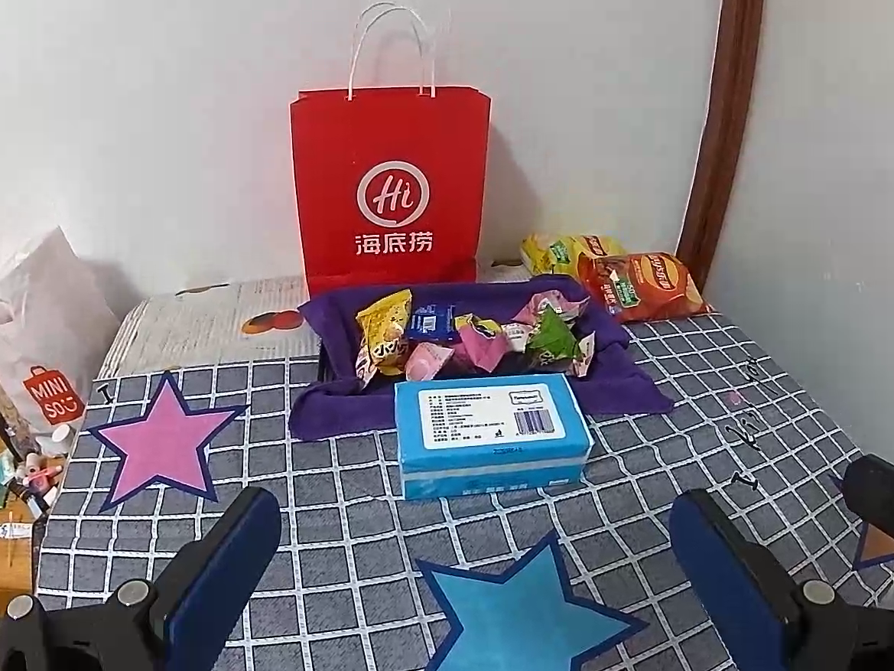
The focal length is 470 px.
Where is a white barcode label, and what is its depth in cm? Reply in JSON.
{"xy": [464, 415], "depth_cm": 38.2}
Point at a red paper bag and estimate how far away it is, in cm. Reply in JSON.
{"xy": [388, 166], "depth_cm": 49.4}
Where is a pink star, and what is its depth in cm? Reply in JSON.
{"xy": [158, 446], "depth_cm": 38.6}
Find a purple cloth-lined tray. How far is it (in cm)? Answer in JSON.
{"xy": [332, 408], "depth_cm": 41.6}
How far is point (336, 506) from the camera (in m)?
0.365
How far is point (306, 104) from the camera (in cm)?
42.5
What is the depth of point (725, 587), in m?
0.078
